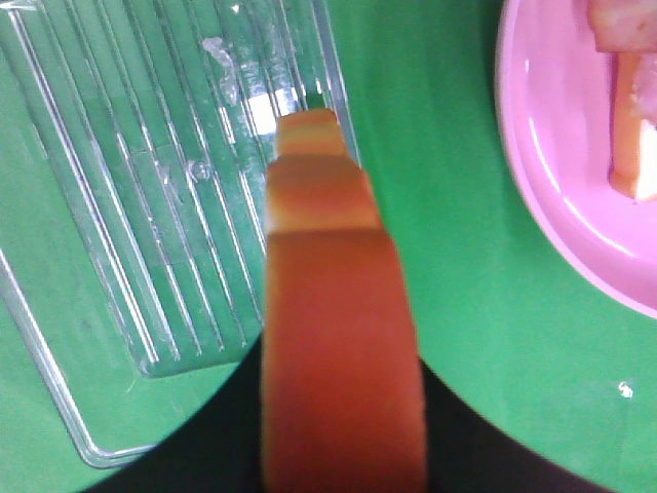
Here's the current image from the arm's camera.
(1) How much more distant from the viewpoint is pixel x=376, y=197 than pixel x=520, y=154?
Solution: 29 millimetres
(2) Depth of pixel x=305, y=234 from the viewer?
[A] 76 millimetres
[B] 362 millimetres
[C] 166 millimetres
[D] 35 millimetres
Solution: A
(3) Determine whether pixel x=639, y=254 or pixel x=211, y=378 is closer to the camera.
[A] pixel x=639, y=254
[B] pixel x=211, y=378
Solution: A
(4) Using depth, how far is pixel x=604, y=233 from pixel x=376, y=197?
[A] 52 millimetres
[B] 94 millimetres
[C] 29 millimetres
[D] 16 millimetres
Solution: B
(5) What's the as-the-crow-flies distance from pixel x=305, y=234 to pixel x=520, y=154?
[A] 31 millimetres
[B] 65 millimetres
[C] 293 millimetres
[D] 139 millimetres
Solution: D
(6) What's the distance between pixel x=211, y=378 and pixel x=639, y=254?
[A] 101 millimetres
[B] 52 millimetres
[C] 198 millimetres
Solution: C
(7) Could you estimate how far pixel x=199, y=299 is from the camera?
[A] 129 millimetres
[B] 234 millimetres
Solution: B
